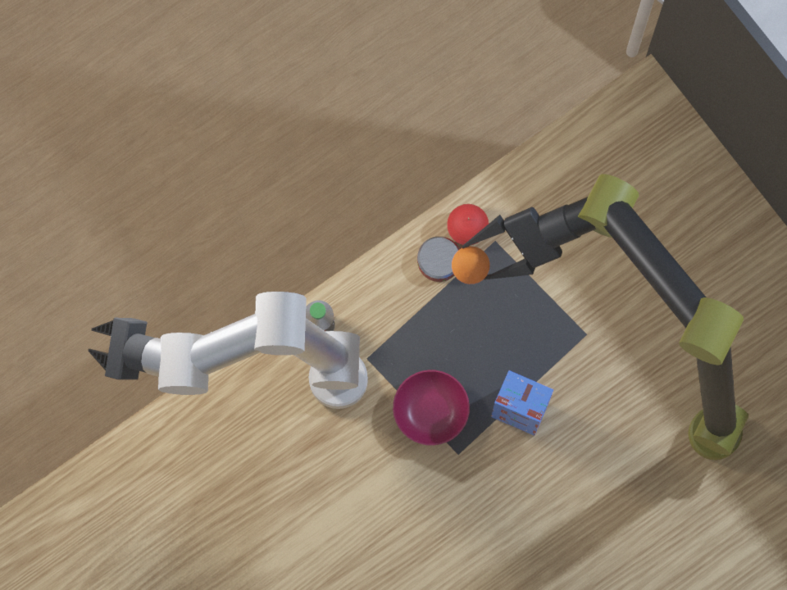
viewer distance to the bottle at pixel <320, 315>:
4.2m
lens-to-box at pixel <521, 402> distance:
4.1m
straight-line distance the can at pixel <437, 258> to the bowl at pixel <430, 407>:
0.3m
